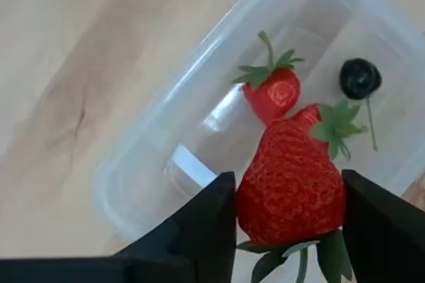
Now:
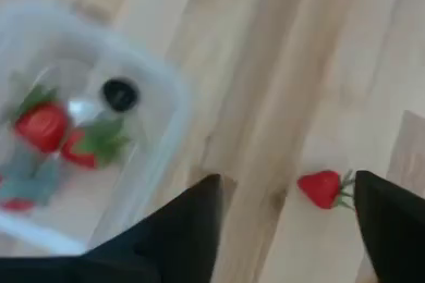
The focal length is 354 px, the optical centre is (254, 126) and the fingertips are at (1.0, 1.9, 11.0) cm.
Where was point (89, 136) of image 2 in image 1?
[324, 120]
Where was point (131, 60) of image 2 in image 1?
[382, 29]
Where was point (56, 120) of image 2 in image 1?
[293, 93]
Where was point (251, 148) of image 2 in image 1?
out of view
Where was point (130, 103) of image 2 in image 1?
[371, 90]
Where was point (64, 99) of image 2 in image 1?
[296, 70]
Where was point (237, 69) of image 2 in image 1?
out of view
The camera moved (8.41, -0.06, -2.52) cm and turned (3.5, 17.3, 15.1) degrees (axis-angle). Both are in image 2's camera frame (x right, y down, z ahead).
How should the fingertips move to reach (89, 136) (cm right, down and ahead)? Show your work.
Same point in image 1: (324, 120)
Lens distortion: small
Without the rotation = (324, 120) rotated by (-3.5, -17.3, -15.1) degrees = (216, 138)
Shift in x = 216 − 89 = 127 px
Pixels from centre = 216 − 254 = -38 px
Depth = (focal length × move right − pixels from centre × move ahead) ÷ shift = (354 × 8.41 − (-38) × (-2.52)) ÷ 127 = (2977.14 − 95.76) ÷ 127 = 2881.38 ÷ 127 = 22.7 cm
Right of the camera = (x − centre x) × depth ÷ focal length = (89 − 254) × 22.7 ÷ 354 = -10.6 cm
Down from the camera = (y − centre y) × depth ÷ focal length = (136 − 126) × 22.7 ÷ 354 = 0.6 cm
Offset = (right, down, depth) − fingertips = (-10.6, 0.6, 22.7) − (1.0, 1.9, 11.0) = (-11.6, -1.3, 11.7) cm
Between the fingers? no
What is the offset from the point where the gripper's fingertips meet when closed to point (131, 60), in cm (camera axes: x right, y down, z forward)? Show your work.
Same point in image 1: (382, 29)
Lens distortion: small
Without the rotation = (382, 29) rotated by (-3.5, -17.3, -15.1) degrees = (246, 42)
Shift in x = 246 − 131 = 115 px
Pixels from centre = 246 − 254 = -8 px
Depth = (focal length × move right − pixels from centre × move ahead) ÷ shift = (354 × 8.41 − (-8) × (-2.52)) ÷ 115 = (2977.14 − 20.16) ÷ 115 = 2956.98 ÷ 115 = 25.7 cm
Right of the camera = (x − centre x) × depth ÷ focal length = (131 − 254) × 25.7 ÷ 354 = -8.9 cm
Down from the camera = (y − centre y) × depth ÷ focal length = (60 − 126) × 25.7 ÷ 354 = -4.8 cm
Offset = (right, down, depth) − fingertips = (-8.9, -4.8, 25.7) − (1.0, 1.9, 11.0) = (-9.9, -6.7, 14.7) cm
Between the fingers? no
